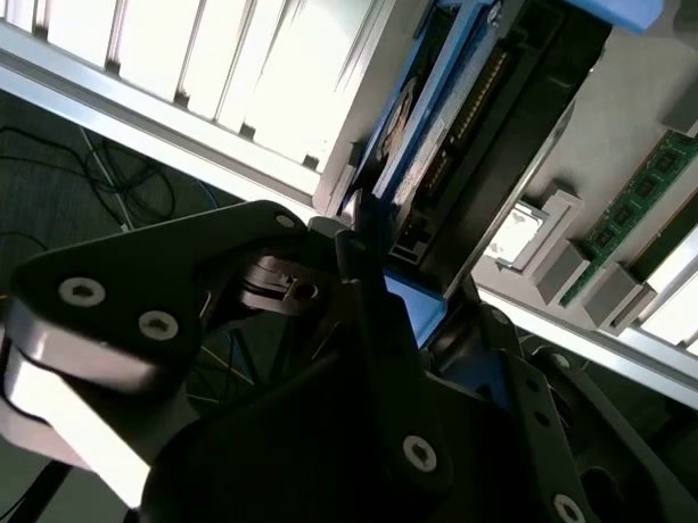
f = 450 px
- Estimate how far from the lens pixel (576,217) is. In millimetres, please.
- Around 256 millimetres.
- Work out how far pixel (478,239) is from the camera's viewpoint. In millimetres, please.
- About 126 millimetres from the camera.
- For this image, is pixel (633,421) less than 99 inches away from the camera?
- yes
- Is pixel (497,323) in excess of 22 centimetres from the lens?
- no
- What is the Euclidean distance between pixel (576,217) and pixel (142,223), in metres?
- That's roughly 1.195 metres.
